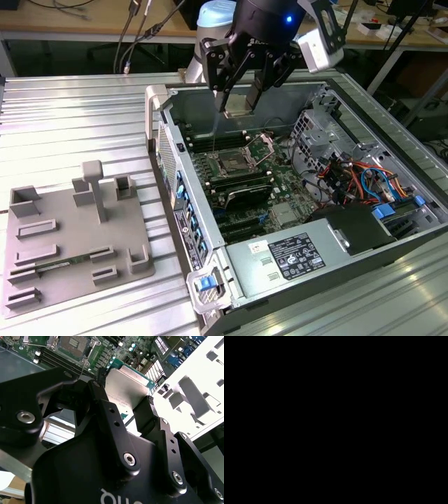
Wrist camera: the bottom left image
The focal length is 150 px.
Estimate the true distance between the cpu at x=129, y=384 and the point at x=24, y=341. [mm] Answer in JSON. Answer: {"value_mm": 246}
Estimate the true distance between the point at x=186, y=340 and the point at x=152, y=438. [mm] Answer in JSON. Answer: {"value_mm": 185}
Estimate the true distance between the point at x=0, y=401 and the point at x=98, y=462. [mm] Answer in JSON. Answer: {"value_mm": 51}
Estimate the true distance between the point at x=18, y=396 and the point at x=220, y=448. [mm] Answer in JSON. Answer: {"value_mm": 1749}
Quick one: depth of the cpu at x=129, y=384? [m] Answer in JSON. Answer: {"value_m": 0.148}
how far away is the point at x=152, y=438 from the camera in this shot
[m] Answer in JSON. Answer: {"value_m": 0.114}
